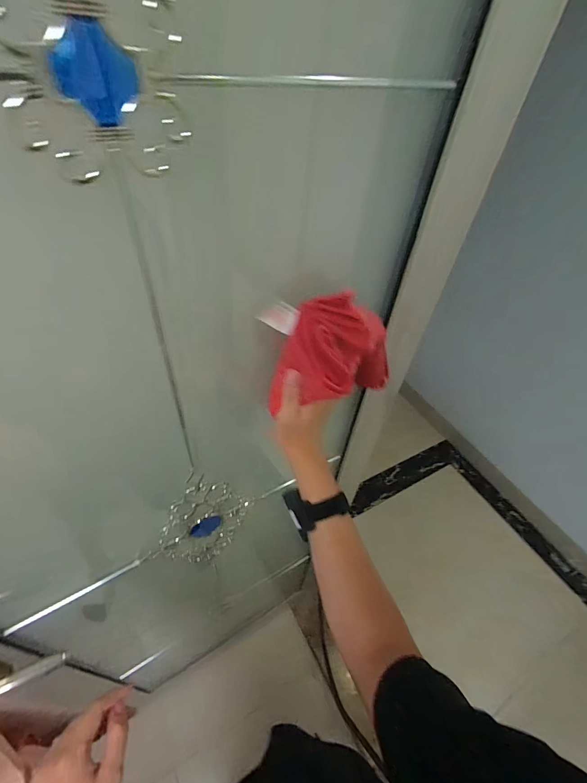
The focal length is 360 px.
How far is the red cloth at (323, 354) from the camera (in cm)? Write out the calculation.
Edges: (270, 387), (388, 363)
Actual span ≈ 13.5 cm
Span in the image = √((388 - 270)² + (387 - 363)²) = 120 px
Distance from the camera = focal length · actual span / span in the image = 360 · 13.5 / 120 = 40.5 cm
